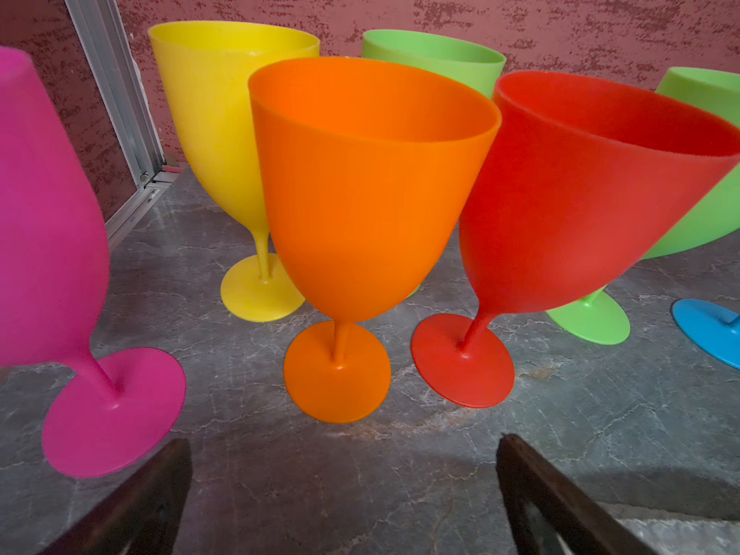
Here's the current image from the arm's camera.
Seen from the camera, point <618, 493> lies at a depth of 19.2 centimeters.
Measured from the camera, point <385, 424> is 19.7 centimeters away.
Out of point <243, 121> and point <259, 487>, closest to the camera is point <243, 121>.
